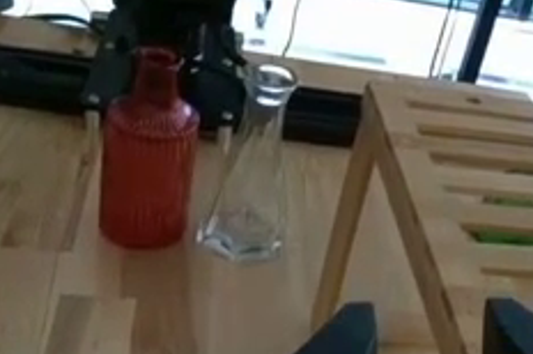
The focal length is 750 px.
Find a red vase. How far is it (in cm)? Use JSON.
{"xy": [150, 132], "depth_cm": 46.0}
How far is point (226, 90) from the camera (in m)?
0.647
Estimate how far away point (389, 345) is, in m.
0.472
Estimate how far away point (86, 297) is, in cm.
44.8
